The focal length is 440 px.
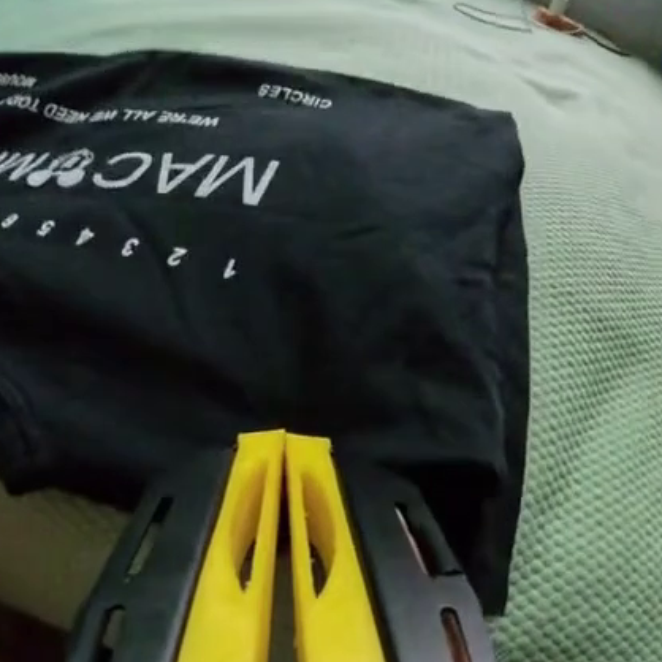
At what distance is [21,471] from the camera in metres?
0.149

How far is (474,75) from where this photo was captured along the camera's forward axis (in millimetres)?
464

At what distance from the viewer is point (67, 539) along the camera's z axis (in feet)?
0.503

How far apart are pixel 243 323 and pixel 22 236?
0.466ft

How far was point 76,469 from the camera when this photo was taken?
154 millimetres

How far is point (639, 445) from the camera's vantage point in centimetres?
23.1

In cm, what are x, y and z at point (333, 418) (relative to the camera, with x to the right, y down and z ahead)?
(0.1, 3.5, 17.7)

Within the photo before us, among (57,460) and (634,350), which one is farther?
(634,350)

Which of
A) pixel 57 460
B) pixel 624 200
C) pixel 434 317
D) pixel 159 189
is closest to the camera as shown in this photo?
pixel 57 460

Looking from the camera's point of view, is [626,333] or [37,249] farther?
[626,333]

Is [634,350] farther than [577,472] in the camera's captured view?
Yes

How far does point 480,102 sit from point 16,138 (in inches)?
15.89

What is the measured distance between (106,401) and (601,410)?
0.267 meters

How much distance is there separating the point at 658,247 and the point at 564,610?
33.3cm

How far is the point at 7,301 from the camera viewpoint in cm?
18.8

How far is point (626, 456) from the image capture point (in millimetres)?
225

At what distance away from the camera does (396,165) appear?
269 millimetres

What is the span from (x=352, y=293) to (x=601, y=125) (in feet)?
1.682

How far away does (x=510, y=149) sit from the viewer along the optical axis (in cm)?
30.6

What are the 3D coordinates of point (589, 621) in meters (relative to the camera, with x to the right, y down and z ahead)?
(0.138, 0.136, 0.170)

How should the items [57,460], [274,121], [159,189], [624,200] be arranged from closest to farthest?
[57,460] < [159,189] < [274,121] < [624,200]

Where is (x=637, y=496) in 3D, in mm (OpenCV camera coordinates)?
(183, 84, 212)
